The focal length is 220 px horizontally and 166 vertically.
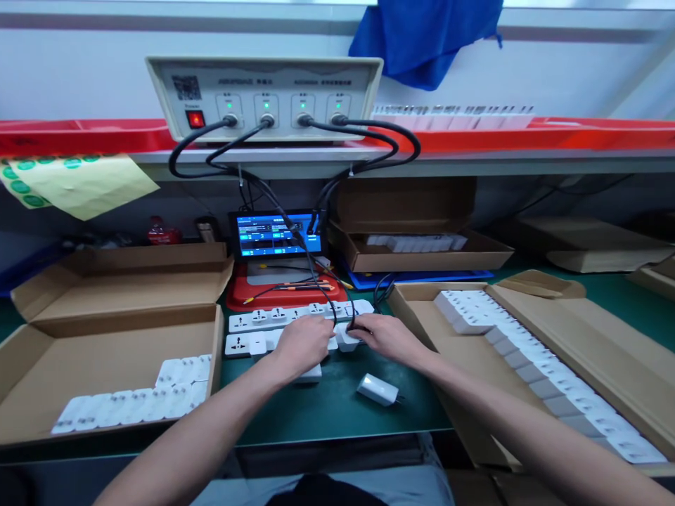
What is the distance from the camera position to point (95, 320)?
0.370m

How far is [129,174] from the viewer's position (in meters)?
0.284

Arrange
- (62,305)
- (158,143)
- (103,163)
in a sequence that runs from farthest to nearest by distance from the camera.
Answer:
1. (62,305)
2. (158,143)
3. (103,163)

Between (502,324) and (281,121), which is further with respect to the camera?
(502,324)

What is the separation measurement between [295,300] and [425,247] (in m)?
0.531

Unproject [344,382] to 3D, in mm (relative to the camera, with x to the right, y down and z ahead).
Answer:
(10, 350, 466)

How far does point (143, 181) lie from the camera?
0.297m

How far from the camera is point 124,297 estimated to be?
0.458m

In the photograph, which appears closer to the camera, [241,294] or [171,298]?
[171,298]

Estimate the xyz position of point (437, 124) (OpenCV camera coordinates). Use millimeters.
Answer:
(180, -319, 474)

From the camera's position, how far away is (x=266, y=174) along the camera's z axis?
0.374m

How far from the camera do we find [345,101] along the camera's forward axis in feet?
1.165

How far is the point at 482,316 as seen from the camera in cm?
61.5

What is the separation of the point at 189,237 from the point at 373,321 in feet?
2.214

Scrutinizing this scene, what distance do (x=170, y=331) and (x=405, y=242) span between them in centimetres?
76.4

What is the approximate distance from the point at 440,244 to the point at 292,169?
660 millimetres

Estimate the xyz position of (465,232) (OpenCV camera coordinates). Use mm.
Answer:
(427, -91, 893)

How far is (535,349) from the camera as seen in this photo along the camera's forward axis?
561 mm

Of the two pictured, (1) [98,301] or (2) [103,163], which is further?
(1) [98,301]

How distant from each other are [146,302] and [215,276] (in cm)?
18.4

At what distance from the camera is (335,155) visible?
377mm

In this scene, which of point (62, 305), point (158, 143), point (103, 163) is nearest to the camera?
point (103, 163)

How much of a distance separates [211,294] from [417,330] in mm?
487
